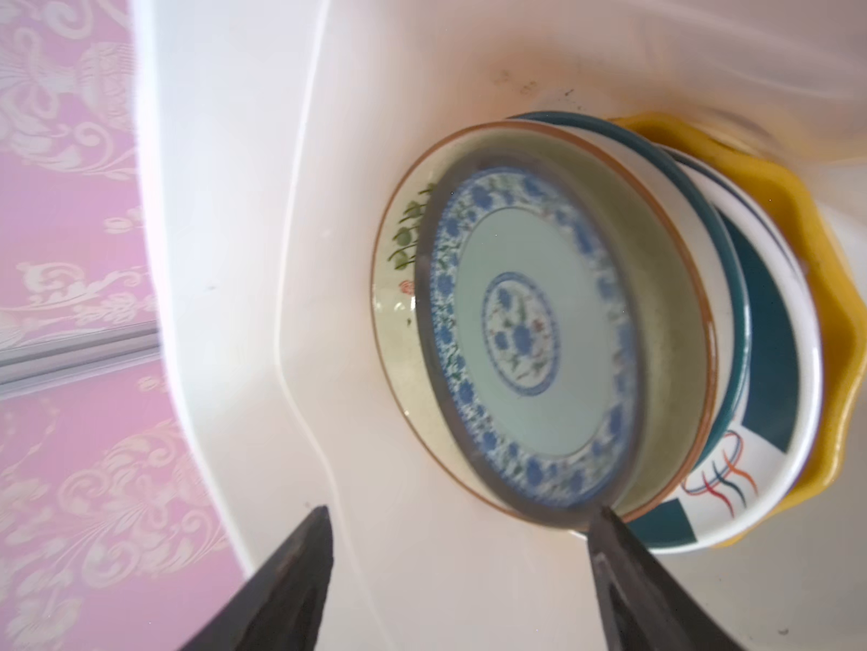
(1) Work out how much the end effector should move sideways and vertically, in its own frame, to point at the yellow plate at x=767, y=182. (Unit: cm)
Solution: right: 10.9 cm, then up: 7.0 cm
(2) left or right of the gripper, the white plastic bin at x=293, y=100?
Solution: left
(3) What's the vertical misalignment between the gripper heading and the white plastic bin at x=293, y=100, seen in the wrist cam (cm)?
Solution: up: 9.4 cm
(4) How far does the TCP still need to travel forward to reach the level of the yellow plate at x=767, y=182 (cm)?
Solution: 7.0 cm
